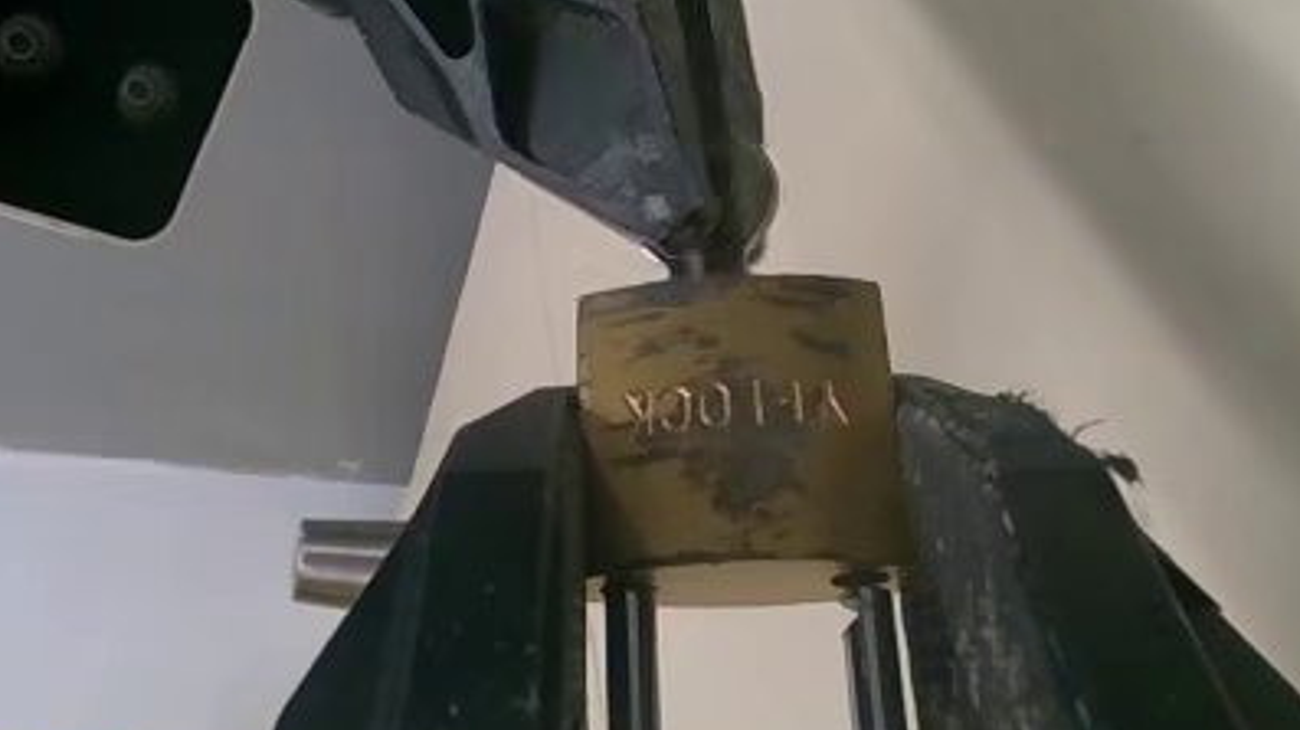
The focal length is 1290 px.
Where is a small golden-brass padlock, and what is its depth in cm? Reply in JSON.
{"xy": [738, 391], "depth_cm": 9.5}
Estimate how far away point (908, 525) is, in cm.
9.3
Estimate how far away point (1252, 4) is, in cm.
16.0
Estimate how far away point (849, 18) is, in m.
0.274
